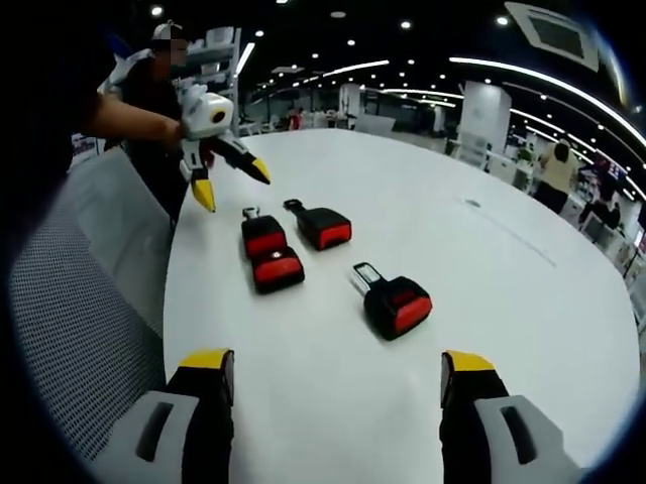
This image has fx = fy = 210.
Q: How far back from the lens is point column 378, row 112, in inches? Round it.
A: Roughly 189 inches
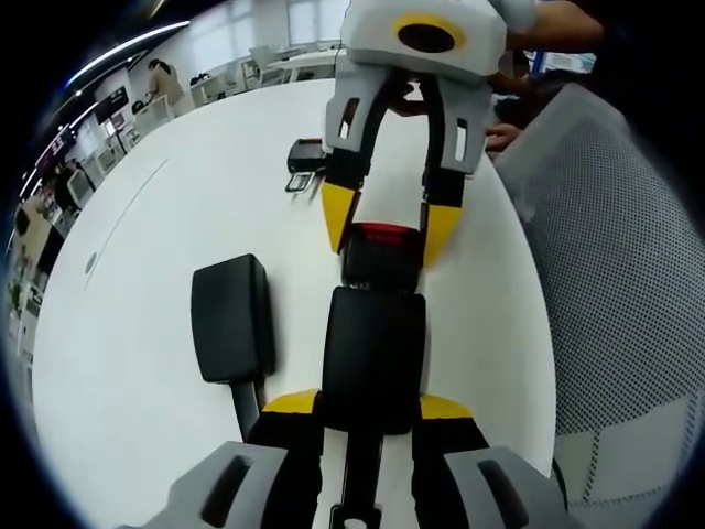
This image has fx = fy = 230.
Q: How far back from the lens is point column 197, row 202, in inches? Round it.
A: Roughly 8 inches
